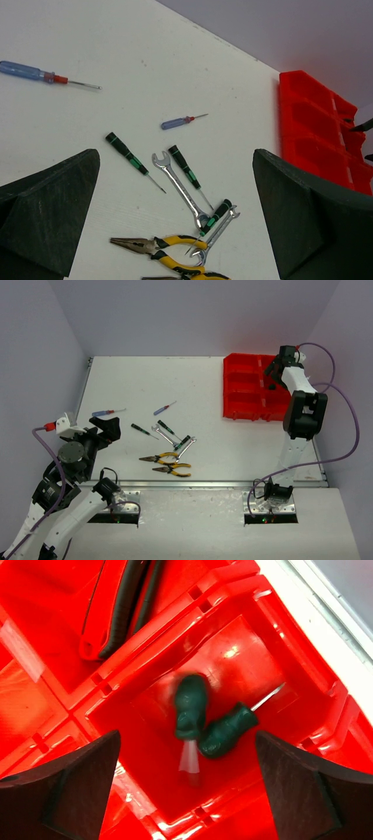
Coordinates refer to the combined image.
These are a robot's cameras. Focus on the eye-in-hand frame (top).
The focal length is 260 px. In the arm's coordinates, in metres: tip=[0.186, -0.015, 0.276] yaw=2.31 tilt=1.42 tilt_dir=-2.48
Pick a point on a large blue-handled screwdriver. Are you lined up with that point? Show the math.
Large blue-handled screwdriver: at (29, 72)
Spot straight below the gripper: (85, 225)
Error right in the picture ≈ -0.134 m
Error up in the picture ≈ 0.227 m
Picture right, in the arm's axes = (cos(yaw), sin(yaw)) = (cos(2.31), sin(2.31)) = (-0.674, 0.739)
Picture up, in the arm's axes = (-sin(yaw), cos(yaw)) = (-0.739, -0.674)
Move = error right × picture right + error up × picture up = -0.134 × (-0.674, 0.739) + 0.227 × (-0.739, -0.674) = (-0.077, -0.252) m
Target = tip + move = (0.186, -0.015) + (-0.077, -0.252) = (0.109, -0.267) m
Distance to move = √((-0.077)² + (-0.252)²) = 0.264 m
Lined up (within 0.02 m)? 0.264 ≥ 0.02, so no
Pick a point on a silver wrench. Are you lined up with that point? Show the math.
Silver wrench: at (180, 188)
Spot straight below the gripper: (85, 225)
Error right in the picture ≈ 0.158 m
Error up in the picture ≈ 0.077 m
Picture right, in the arm's axes = (cos(yaw), sin(yaw)) = (cos(2.31), sin(2.31)) = (-0.674, 0.739)
Picture up, in the arm's axes = (-sin(yaw), cos(yaw)) = (-0.739, -0.674)
Move = error right × picture right + error up × picture up = 0.158 × (-0.674, 0.739) + 0.077 × (-0.739, -0.674) = (-0.163, 0.065) m
Target = tip + move = (0.186, -0.015) + (-0.163, 0.065) = (0.023, 0.050) m
Distance to move = √((-0.163)² + 0.065²) = 0.175 m
Lined up (within 0.02 m)? 0.175 ≥ 0.02, so no
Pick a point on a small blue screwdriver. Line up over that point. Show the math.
Small blue screwdriver: at (178, 122)
Spot straight below the gripper: (85, 225)
Error right in the picture ≈ 0.149 m
Error up in the picture ≈ 0.214 m
Picture right, in the arm's axes = (cos(yaw), sin(yaw)) = (cos(2.31), sin(2.31)) = (-0.674, 0.739)
Picture up, in the arm's axes = (-sin(yaw), cos(yaw)) = (-0.739, -0.674)
Move = error right × picture right + error up × picture up = 0.149 × (-0.674, 0.739) + 0.214 × (-0.739, -0.674) = (-0.259, -0.034) m
Target = tip + move = (0.186, -0.015) + (-0.259, -0.034) = (-0.073, -0.049) m
Distance to move = √((-0.259)² + (-0.034)²) = 0.261 m
Lined up before the move (within 0.02 m)? 0.261 ≥ 0.02, so no
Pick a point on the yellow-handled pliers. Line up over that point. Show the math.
Yellow-handled pliers: at (171, 262)
Spot straight below the gripper: (85, 225)
Error right in the picture ≈ 0.138 m
Error up in the picture ≈ -0.049 m
Picture right, in the arm's axes = (cos(yaw), sin(yaw)) = (cos(2.31), sin(2.31)) = (-0.674, 0.739)
Picture up, in the arm's axes = (-sin(yaw), cos(yaw)) = (-0.739, -0.674)
Move = error right × picture right + error up × picture up = 0.138 × (-0.674, 0.739) + (-0.049) × (-0.739, -0.674) = (-0.057, 0.135) m
Target = tip + move = (0.186, -0.015) + (-0.057, 0.135) = (0.129, 0.120) m
Distance to move = √((-0.057)² + 0.135²) = 0.147 m
Lined up before the move (within 0.02 m)? 0.147 ≥ 0.02, so no
